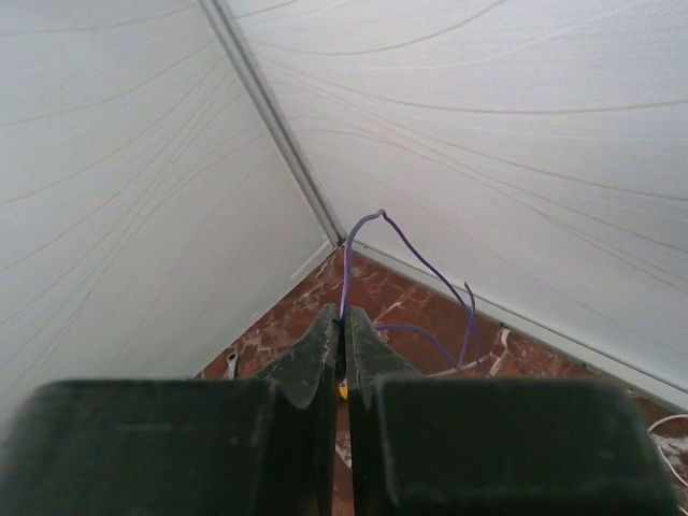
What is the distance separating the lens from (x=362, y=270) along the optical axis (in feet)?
2.657

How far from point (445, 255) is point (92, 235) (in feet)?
1.807

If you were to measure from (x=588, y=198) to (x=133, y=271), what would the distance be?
2.192 ft

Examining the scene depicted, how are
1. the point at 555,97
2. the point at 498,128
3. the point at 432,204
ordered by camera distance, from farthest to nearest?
the point at 432,204 → the point at 498,128 → the point at 555,97

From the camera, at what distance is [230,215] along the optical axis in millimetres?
782

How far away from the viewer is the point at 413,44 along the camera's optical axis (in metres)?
0.411

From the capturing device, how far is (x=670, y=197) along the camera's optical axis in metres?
0.323

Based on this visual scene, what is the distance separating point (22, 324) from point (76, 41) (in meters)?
0.419

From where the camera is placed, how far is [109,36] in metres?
0.587

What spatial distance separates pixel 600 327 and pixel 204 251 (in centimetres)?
63.4

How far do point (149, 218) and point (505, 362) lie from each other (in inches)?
23.33

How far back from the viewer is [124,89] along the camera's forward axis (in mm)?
618

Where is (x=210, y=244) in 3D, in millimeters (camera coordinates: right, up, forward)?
(-251, 31, 775)

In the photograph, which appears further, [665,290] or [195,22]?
[195,22]

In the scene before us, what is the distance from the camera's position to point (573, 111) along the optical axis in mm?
334

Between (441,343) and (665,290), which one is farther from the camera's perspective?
(441,343)

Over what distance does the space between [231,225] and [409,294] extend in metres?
0.351

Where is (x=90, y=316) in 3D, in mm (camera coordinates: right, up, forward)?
(-421, -91, 687)

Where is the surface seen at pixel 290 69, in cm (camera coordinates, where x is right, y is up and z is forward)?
(-8.2, 28.0, 61.3)

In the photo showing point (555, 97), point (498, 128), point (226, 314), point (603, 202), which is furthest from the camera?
point (226, 314)

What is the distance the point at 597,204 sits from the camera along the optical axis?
1.244 feet

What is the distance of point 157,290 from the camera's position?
740 millimetres

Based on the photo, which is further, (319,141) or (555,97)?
(319,141)
